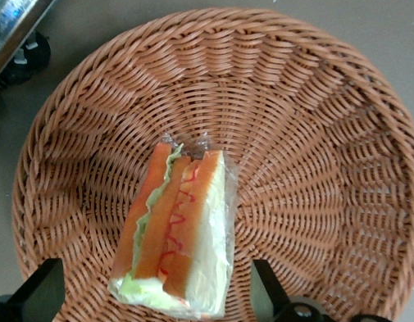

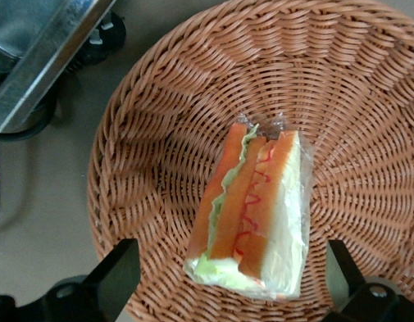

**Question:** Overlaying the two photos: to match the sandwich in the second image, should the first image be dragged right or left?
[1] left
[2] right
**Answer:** 2

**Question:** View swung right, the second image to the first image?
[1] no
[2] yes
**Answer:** 2

